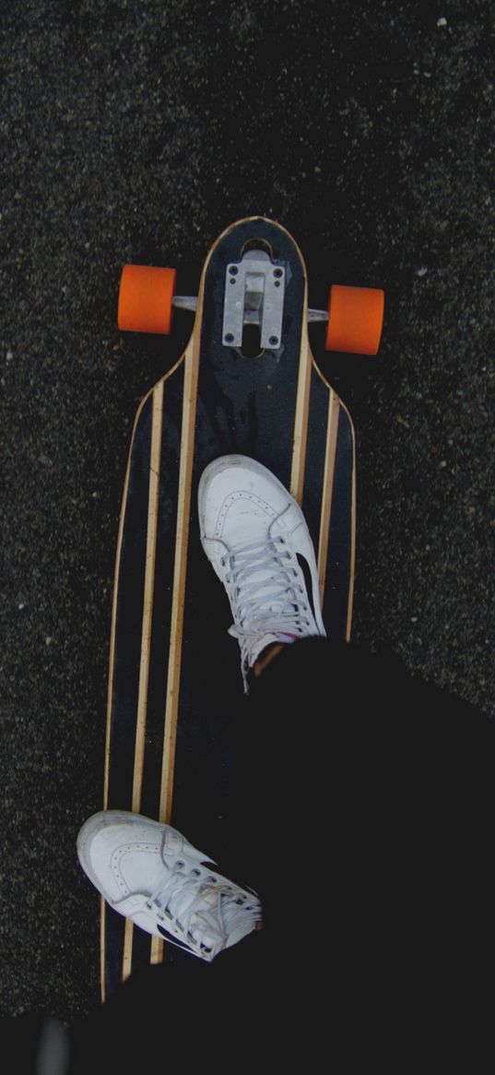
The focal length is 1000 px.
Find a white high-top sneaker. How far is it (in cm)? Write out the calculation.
Position in the image: (260, 555)
Endpoints: (232, 455), (284, 642)
Span in pixels = √((284 − 232)² + (642 − 455)²) = 194 px
Real span ≈ 19.6 cm
Distance = focal length × real span ÷ span in pixels = 1000 × 19.6 ÷ 194 = 101.0 cm
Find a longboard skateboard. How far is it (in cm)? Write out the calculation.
Position in the image: (160, 523)
Endpoints: (106, 997), (278, 228)
Span in pixels = √((278 − 106)² + (997 − 228)²) = 788 px
Real span ≈ 80.9 cm
Distance = focal length × real span ÷ span in pixels = 1000 × 80.9 ÷ 788 = 102.7 cm
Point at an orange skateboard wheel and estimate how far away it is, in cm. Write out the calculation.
Position in the image: (354, 319)
Endpoints: (352, 352), (358, 287)
Span in pixels = √((358 − 352)² + (352 − 287)²) = 65 px
Real span ≈ 6.5 cm
Distance = focal length × real span ÷ span in pixels = 1000 × 6.5 ÷ 65 = 100.0 cm
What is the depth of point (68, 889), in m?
1.092
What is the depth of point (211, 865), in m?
1.043
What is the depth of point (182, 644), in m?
1.036
